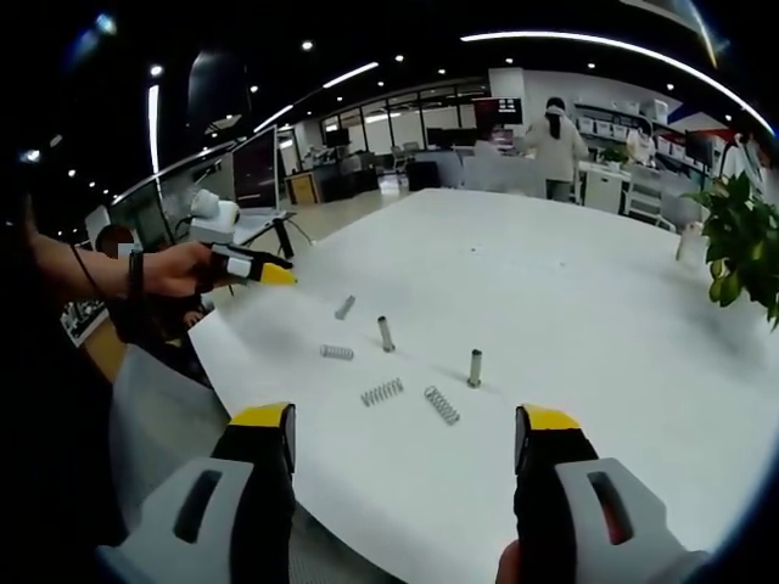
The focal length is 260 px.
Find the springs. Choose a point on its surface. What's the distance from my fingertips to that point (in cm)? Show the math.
Where the fingertips would meet: pixel (407, 415), depth ≈ 12.5 cm
Springs: pixel (384, 392), depth ≈ 30.9 cm
Forward = object depth - fingertip depth = 30.9 - 12.5 = 18.4 cm
Right of the fingertips ≈ -2.4 cm
Down from the fingertips ≈ 5.8 cm
Straight-line distance = sqrt(forward^2 + right^2 + down^2) = sqrt(18.4^2 + (-2.4)^2 + 5.8^2) = 19.4 cm
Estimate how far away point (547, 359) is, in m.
0.303
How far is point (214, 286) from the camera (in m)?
0.316
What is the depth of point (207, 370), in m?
0.370
